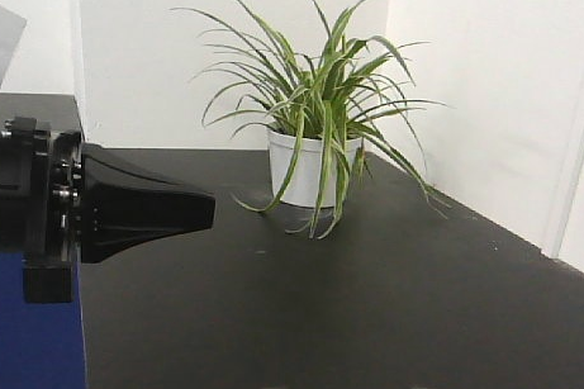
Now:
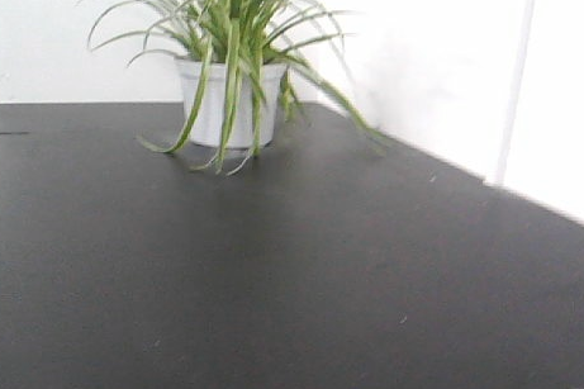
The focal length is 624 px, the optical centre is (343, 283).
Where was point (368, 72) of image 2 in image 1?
[427, 135]
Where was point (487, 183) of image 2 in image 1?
[545, 253]
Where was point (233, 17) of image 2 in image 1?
[325, 98]
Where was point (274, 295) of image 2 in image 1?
[394, 371]
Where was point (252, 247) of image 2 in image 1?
[363, 320]
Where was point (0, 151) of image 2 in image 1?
hidden
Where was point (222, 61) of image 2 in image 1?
[313, 137]
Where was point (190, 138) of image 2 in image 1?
[281, 200]
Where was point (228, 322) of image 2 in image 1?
out of view
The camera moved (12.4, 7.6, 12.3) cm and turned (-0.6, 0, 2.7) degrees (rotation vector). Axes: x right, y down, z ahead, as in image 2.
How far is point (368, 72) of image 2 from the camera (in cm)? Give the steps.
In image 1: (427, 135)
Lens distortion: small
Without the rotation = (427, 135) rotated by (0.6, 0, -2.7) degrees = (420, 124)
Disparity in x = 420 - 368 = 52 px
Pixels from centre = 420 - 343 = 77 px
Depth = (focal length * move right - pixels from centre * move ahead) / disparity = (624 * 12.4 - 77 * 12.3) / 52 = (7737.6 - 947.1) / 52 = 6790.5 / 52 = 130.6 cm
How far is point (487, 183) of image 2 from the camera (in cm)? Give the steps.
In image 1: (545, 253)
Lens distortion: small
Without the rotation = (545, 253) rotated by (0.6, 0, -2.7) degrees = (543, 237)
Disparity in x = 543 - 487 = 56 px
Pixels from centre = 543 - 343 = 200 px
Depth = (focal length * move right - pixels from centre * move ahead) / disparity = (624 * 12.4 - 200 * 12.3) / 56 = (7737.6 - 2460) / 56 = 5277.6 / 56 = 94.2 cm
